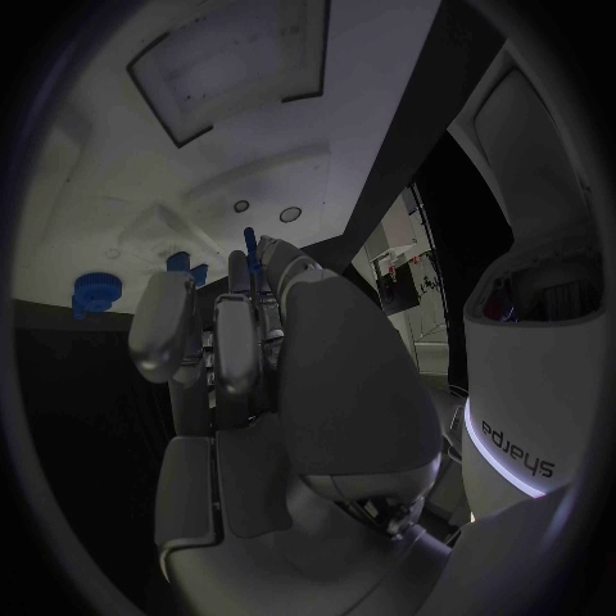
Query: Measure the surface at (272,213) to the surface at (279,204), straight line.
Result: around 11 mm
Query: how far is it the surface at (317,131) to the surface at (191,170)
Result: around 81 mm
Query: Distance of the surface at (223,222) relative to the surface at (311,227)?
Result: around 105 mm
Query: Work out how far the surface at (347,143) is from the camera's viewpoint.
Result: around 103 mm
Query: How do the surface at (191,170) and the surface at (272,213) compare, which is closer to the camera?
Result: the surface at (191,170)
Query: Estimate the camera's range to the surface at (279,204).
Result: around 139 mm
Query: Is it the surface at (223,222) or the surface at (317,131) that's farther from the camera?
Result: the surface at (223,222)
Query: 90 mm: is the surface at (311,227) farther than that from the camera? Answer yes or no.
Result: yes
